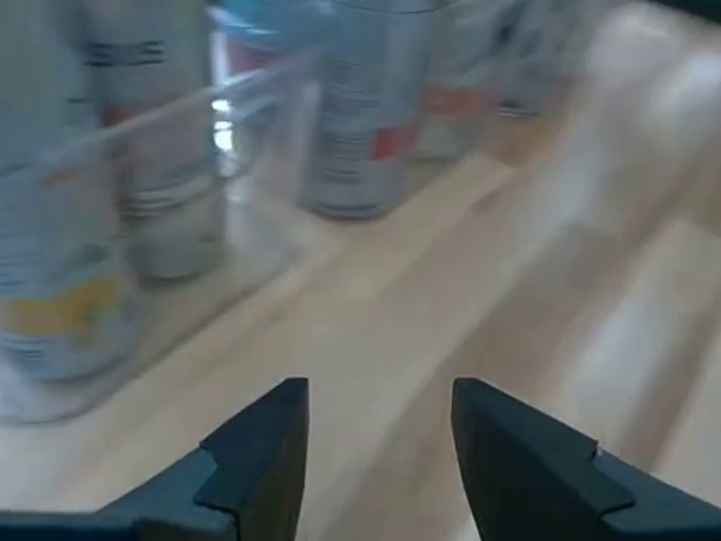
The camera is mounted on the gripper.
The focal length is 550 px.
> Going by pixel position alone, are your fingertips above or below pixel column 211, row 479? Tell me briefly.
The fingertips appear above pixel column 211, row 479 in the camera image.
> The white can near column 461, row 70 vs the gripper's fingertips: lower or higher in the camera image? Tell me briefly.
In the camera image, the white can near column 461, row 70 appears higher than the gripper's fingertips.
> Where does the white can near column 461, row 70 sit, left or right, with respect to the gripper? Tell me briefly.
Confirmed: right.
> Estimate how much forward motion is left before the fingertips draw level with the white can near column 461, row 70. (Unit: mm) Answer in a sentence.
It's 217mm.
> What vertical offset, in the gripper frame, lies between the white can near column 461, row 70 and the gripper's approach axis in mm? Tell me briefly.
76mm up.
